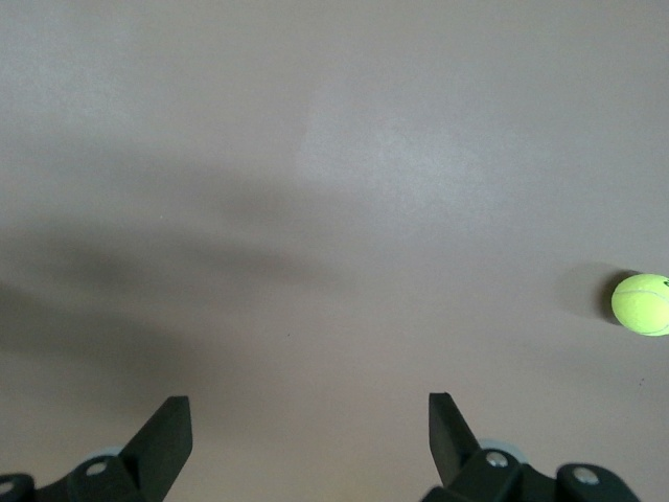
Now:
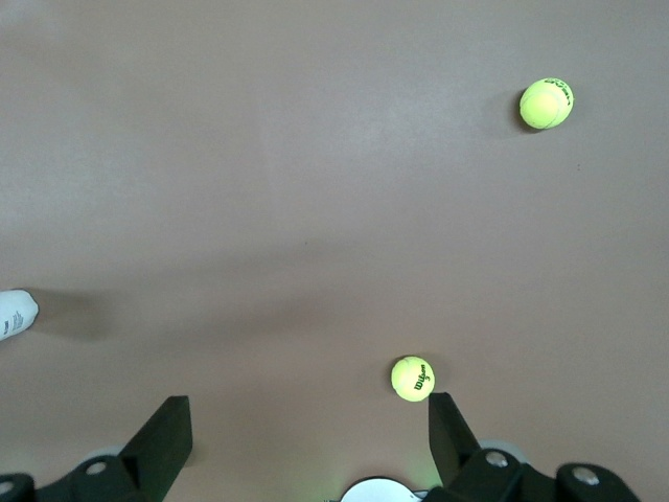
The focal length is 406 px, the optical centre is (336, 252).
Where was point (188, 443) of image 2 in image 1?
on the gripper
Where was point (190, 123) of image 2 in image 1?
[204, 125]
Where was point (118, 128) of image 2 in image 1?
[104, 86]
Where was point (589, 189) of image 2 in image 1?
[641, 410]
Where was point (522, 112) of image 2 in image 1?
[616, 300]
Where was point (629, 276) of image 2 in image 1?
out of view
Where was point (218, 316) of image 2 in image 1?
[138, 375]
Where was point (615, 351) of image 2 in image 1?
out of view
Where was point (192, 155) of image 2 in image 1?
[190, 166]
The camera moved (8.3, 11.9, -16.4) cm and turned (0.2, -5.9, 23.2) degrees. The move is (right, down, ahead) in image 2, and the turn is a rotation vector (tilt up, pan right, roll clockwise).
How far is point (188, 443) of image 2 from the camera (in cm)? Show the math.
Same point in image 1: it moves with the camera, so can't triangulate
Depth by eye ≈ 15.1 cm
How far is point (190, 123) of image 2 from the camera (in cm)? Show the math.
Same point in image 1: (204, 125)
Lens distortion: small
Corrected for the turn = (204, 125) rotated by (-0.2, 5.9, -23.2) degrees = (211, 183)
Shift in y = 183 − 123 = 60 px
Pixels from centre = 183 − 252 = -69 px
Depth = (focal length × move down − pixels from centre × move ahead) / shift = (406 × 11.9 − (-69) × (-16.4)) / 60 = (4831.4 − 1131.6) / 60 = 3699.8 / 60 = 61.7 cm
